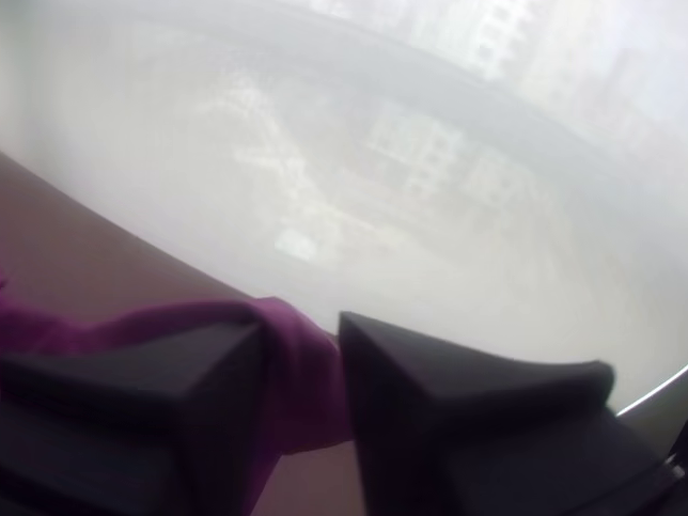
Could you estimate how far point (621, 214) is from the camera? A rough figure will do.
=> 37 centimetres
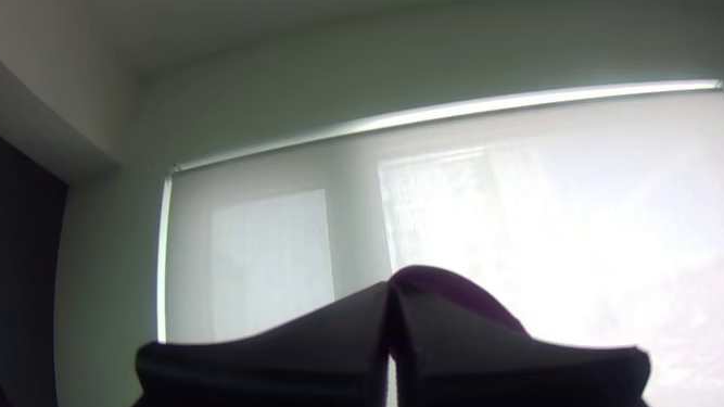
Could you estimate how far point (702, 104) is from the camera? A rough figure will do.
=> 79 centimetres
